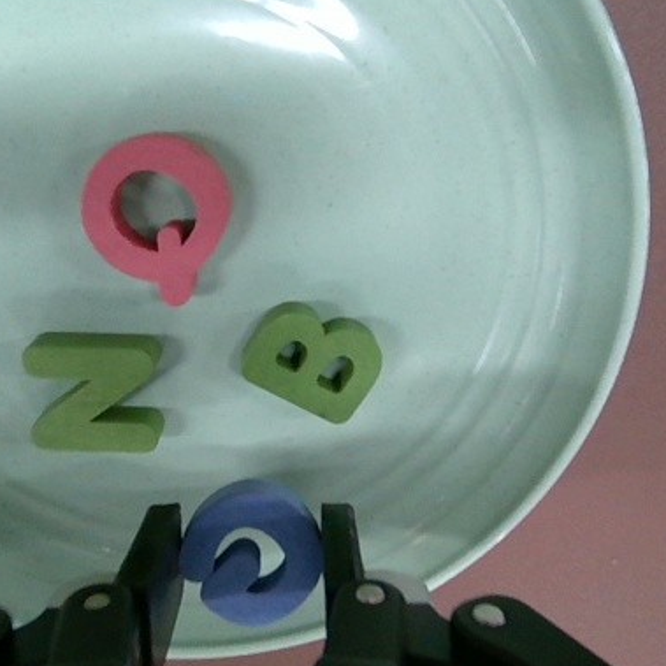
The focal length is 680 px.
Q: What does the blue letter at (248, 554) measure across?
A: 3 cm
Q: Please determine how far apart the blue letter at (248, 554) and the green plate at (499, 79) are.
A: 12 cm
